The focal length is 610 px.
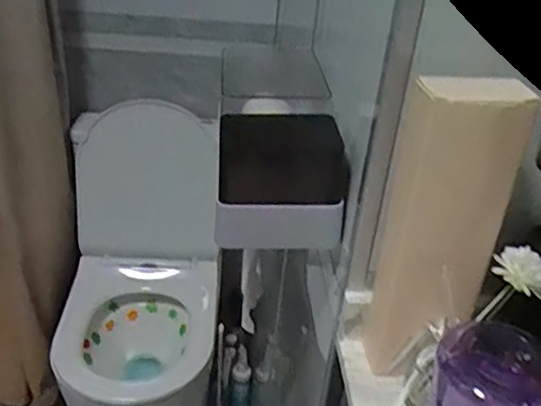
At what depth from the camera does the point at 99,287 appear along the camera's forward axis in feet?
4.452

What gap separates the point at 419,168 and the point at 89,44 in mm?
951

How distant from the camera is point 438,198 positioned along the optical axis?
47.5 cm

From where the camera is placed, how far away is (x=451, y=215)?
48.4cm

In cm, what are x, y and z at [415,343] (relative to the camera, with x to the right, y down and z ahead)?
(13.1, 12.7, 55.4)

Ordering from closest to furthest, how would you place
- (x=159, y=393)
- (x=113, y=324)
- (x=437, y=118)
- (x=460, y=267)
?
(x=437, y=118)
(x=460, y=267)
(x=159, y=393)
(x=113, y=324)

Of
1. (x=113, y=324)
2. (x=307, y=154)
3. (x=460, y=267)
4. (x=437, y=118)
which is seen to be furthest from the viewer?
(x=113, y=324)

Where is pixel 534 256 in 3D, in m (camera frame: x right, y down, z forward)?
(0.213, 0.043, 0.498)

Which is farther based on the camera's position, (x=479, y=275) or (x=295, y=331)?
(x=295, y=331)

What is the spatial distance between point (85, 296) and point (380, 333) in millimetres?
960

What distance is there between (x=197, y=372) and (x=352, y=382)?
69.5 centimetres

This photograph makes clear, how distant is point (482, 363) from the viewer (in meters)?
0.437

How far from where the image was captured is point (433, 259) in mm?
506

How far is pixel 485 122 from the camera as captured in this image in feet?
1.434

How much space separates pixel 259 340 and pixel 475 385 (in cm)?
110.6

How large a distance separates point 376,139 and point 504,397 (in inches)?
8.81

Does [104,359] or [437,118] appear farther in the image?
[104,359]

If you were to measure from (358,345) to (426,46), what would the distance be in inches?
11.65

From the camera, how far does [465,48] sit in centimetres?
46.7

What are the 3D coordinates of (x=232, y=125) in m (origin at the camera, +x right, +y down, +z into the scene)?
(-0.041, -0.084, 0.661)

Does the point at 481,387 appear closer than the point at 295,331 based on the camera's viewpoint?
Yes

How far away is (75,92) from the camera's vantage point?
1314 mm

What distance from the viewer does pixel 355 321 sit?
607mm
